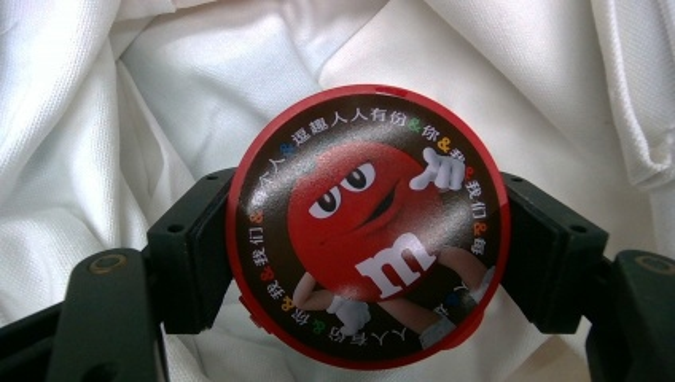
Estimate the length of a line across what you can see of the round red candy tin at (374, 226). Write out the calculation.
Real span ≈ 5.9 cm
Edges: (226, 226), (508, 226)
Span in the image = 508 − 226 = 282 px
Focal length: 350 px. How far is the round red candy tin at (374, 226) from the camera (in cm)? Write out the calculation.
Depth = focal length × real span ÷ span in the image = 350 × 5.9 ÷ 282 = 7.3 cm
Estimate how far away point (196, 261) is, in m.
0.068
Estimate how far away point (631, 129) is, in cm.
9.3
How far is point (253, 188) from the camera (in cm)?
7.2
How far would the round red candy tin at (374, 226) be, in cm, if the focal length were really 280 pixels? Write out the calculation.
Depth = focal length × real span ÷ span in the image = 280 × 5.9 ÷ 282 = 5.9 cm
